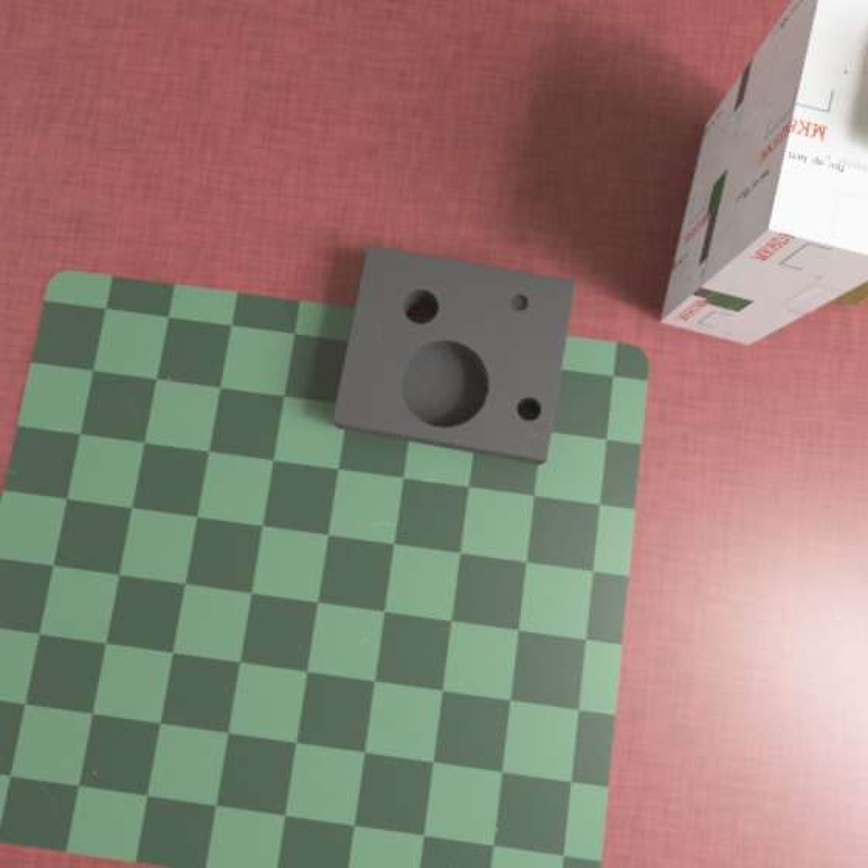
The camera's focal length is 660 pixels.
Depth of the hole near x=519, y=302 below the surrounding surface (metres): 0.003
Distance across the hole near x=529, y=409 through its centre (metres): 0.011
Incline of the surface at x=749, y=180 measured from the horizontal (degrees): 90
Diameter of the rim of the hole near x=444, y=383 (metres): 0.040
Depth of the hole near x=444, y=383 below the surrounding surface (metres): 0.013
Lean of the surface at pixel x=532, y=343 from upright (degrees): 90
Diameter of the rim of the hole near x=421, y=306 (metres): 0.016
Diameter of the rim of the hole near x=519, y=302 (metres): 0.008
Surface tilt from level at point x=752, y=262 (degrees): 90
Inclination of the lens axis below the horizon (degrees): 83
